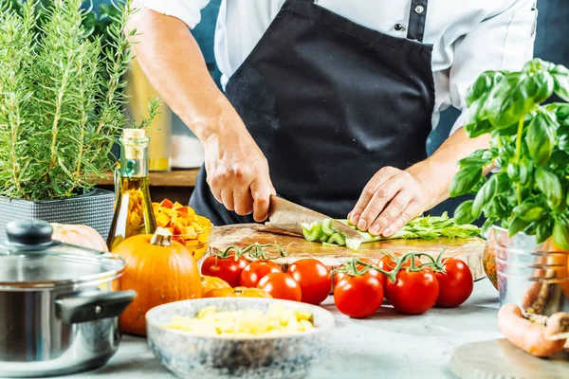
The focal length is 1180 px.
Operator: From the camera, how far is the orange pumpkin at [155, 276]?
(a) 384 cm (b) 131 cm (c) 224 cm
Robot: (b) 131 cm
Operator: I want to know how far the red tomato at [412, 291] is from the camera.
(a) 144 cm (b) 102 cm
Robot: (a) 144 cm
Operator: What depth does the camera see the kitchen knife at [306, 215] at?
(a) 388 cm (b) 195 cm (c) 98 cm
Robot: (b) 195 cm
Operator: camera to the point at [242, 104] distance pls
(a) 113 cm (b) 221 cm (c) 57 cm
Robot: (b) 221 cm
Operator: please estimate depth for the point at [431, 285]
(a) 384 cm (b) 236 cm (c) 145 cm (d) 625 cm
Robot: (c) 145 cm
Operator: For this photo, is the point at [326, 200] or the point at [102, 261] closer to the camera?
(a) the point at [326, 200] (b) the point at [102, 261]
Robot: (b) the point at [102, 261]
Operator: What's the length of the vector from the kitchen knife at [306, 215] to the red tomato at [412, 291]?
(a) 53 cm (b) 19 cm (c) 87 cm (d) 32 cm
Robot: (a) 53 cm
